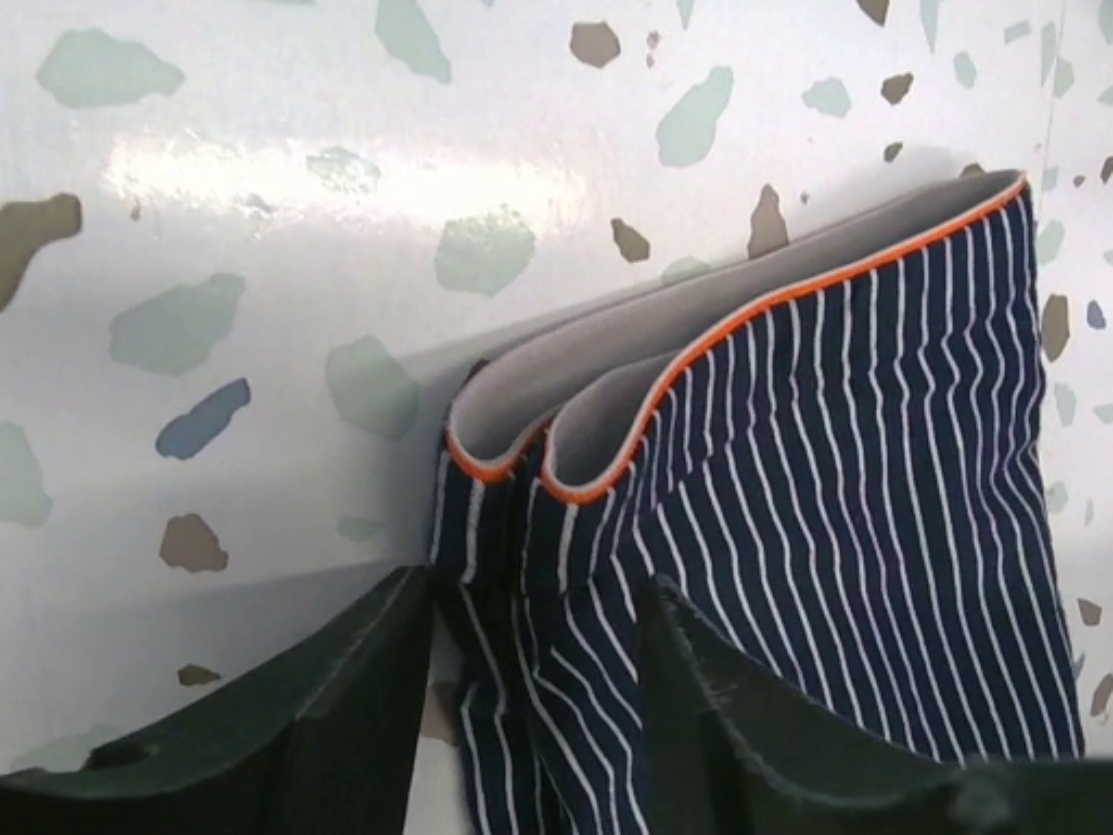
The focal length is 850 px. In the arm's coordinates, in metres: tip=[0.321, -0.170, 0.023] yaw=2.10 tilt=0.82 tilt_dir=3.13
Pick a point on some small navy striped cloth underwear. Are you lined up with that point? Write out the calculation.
Small navy striped cloth underwear: pixel (792, 432)
Where the gripper would land, going straight down: (531, 591)
Gap right in the image ~ 0.064 m
Gap up in the image ~ 0.024 m
Image right, in the arm's axes = (cos(yaw), sin(yaw)) = (cos(2.10), sin(2.10)) = (-0.505, 0.863)
Image up, in the arm's axes = (-sin(yaw), cos(yaw)) = (-0.863, -0.505)
Move = gap right * image right + gap up * image up = 0.064 * (-0.505, 0.863) + 0.024 * (-0.863, -0.505) = (-0.053, 0.043) m
Target = tip + move = (0.321, -0.170) + (-0.053, 0.043) = (0.268, -0.127) m
Distance to move = sqrt((-0.053)**2 + 0.043**2) = 0.068 m
Lined up (within 0.02 m)? 0.068 >= 0.02, so no
